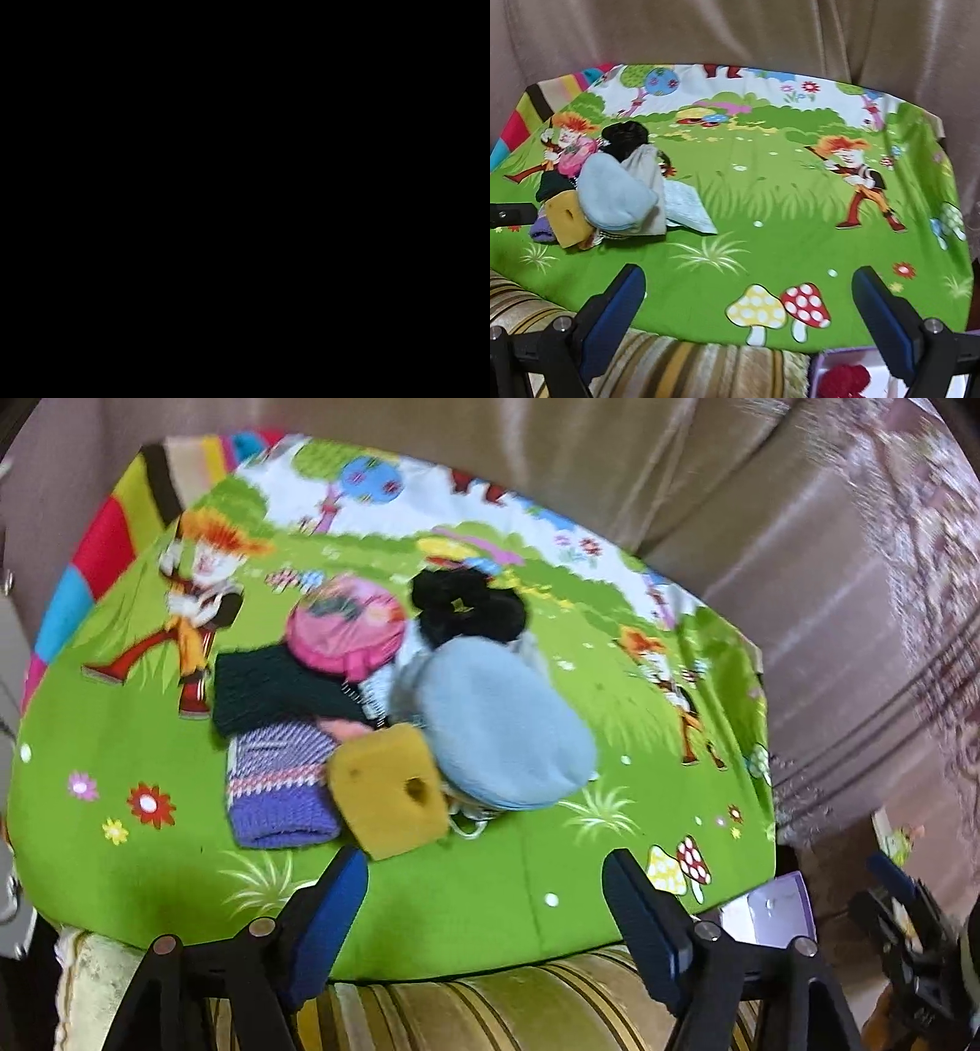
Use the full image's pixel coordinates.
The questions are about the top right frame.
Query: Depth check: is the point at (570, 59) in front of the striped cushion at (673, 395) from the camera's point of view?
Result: No.
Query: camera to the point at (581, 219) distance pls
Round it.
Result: 0.31 metres.
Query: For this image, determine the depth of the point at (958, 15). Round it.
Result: 0.34 metres.
